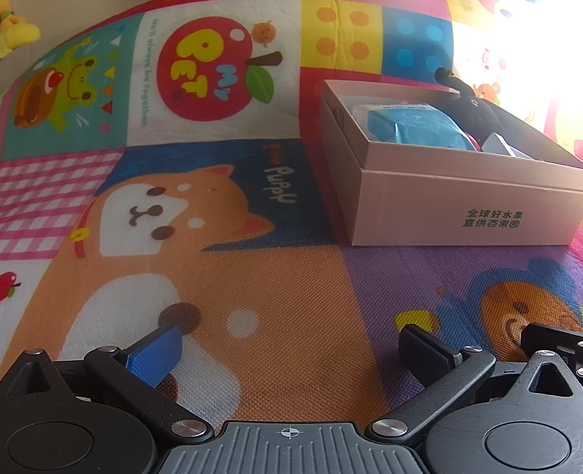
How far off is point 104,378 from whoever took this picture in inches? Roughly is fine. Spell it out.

three inches

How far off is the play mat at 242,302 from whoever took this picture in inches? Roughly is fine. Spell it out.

seven inches

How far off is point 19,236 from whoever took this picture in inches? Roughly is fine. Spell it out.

nine inches

